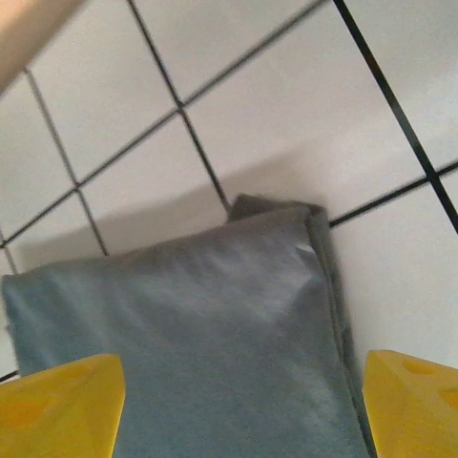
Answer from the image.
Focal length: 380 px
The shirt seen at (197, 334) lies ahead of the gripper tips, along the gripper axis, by 9 cm.
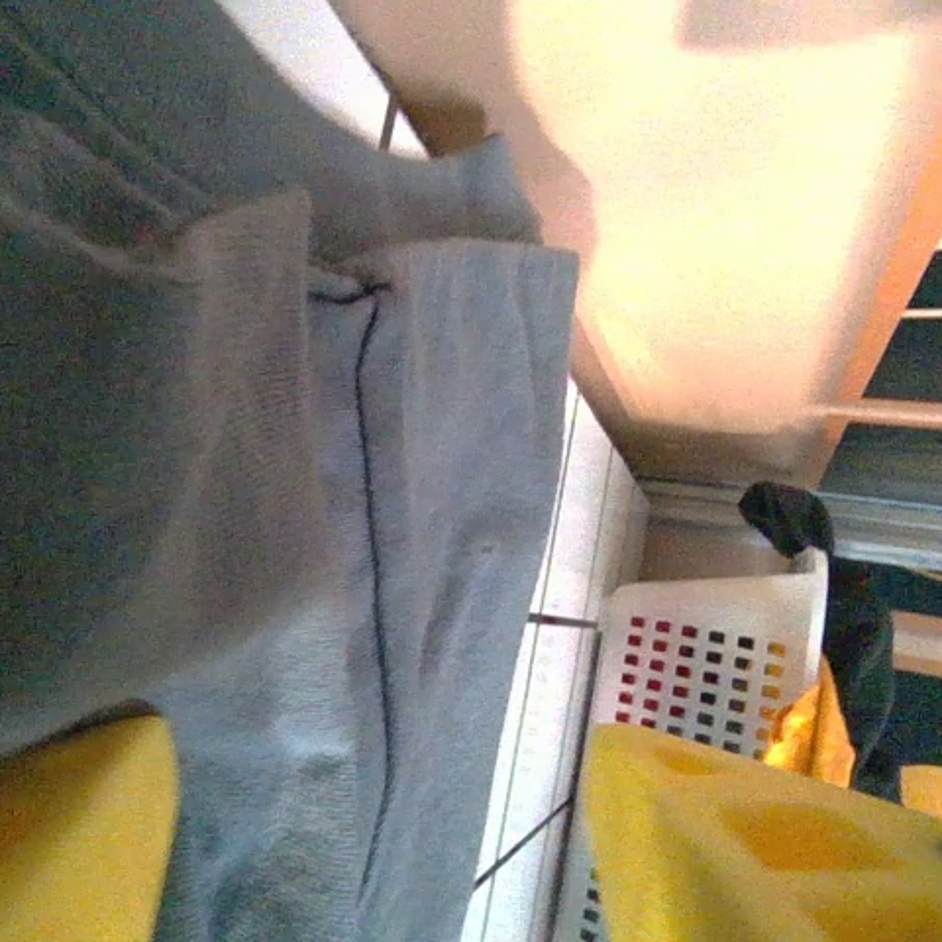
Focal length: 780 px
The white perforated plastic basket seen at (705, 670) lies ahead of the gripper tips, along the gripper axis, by 24 cm.
